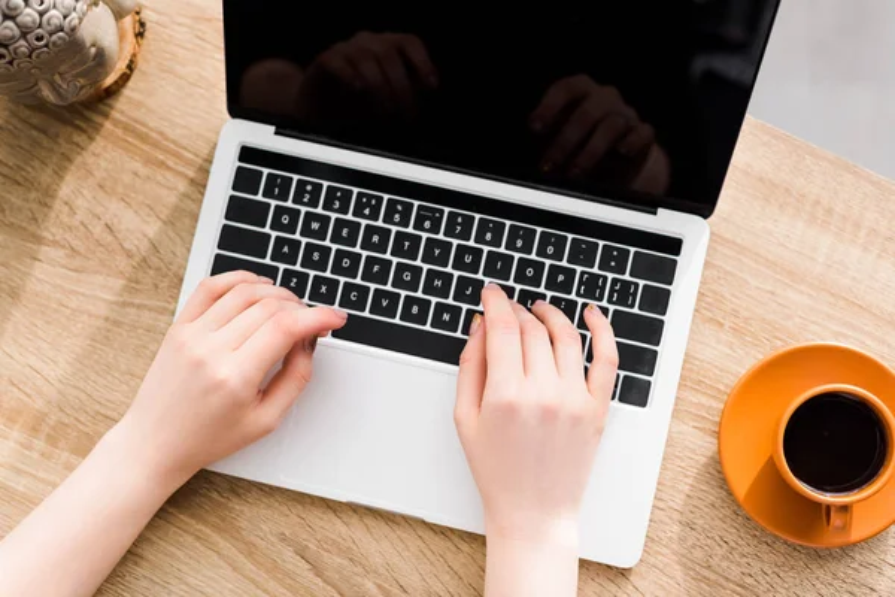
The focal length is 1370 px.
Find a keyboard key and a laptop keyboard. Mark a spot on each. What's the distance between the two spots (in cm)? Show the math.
Keyboard key: at (402, 339), depth ≈ 82.0 cm
Laptop keyboard: at (439, 258), depth ≈ 82.5 cm
Offset across the image ≈ 5.3 cm
Depth offset = 82.5 − 82.0 = 0.5 cm
Distance = √(offset across the image² + depth offset²) = √(5.3² + 0.5²) = 5.3 cm
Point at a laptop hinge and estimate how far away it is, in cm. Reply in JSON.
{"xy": [469, 172], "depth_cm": 82.9}
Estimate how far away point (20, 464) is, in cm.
84.0
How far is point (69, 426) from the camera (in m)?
0.84
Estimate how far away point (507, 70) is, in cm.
78.5
